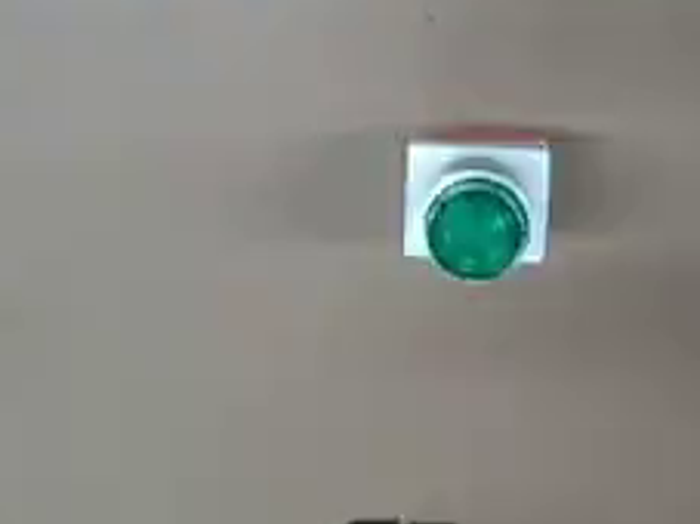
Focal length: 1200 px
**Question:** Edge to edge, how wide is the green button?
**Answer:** 1in.

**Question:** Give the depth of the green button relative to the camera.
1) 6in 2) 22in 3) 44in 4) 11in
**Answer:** 4

